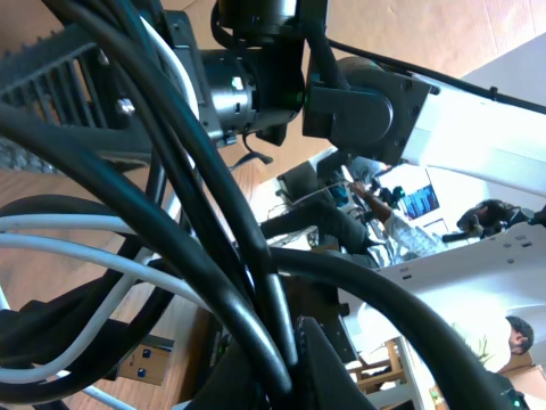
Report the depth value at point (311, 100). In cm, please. 23 centimeters
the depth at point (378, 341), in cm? 32 centimeters
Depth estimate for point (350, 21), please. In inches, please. 28 inches
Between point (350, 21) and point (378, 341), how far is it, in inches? 25 inches
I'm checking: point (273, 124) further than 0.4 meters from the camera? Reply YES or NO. NO
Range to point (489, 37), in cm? 73 centimeters
